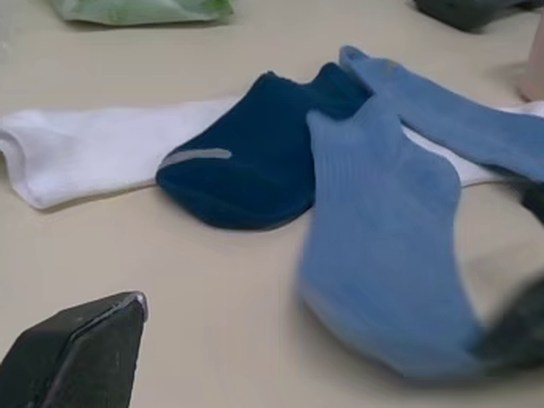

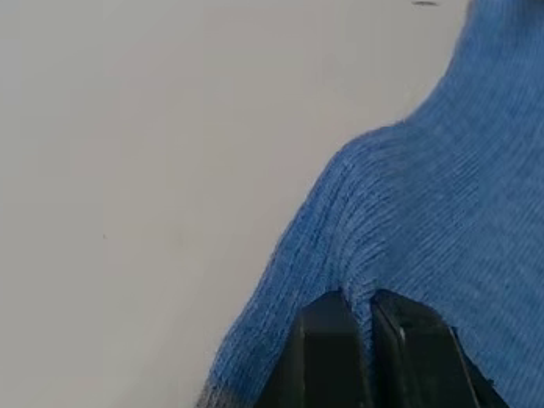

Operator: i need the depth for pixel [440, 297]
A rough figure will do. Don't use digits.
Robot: One hundred six millimetres.
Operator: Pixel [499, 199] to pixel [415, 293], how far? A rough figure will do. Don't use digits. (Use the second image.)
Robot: Thirty-two millimetres.
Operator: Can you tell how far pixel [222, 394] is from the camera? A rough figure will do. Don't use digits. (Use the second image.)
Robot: Ninety-eight millimetres.
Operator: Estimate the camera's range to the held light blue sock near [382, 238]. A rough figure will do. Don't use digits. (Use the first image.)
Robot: Three hundred nine millimetres.
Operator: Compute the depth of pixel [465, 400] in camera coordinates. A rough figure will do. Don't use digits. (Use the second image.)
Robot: Sixty-four millimetres.
